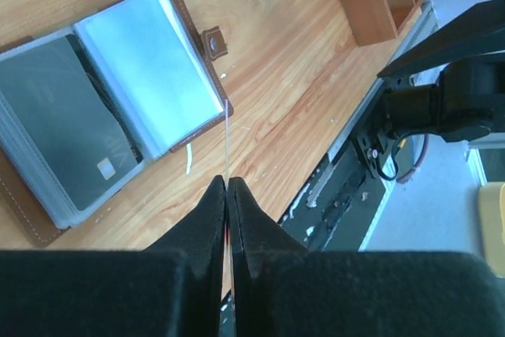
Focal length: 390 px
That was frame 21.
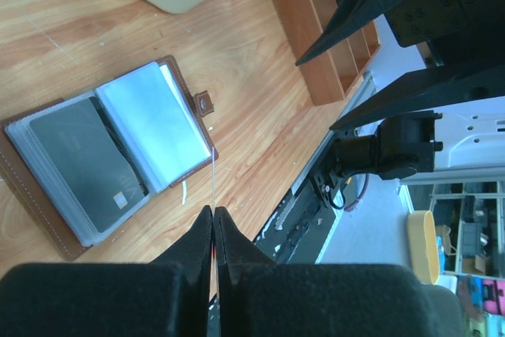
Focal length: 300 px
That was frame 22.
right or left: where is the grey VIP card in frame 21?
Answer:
left
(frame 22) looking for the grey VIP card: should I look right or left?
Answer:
left
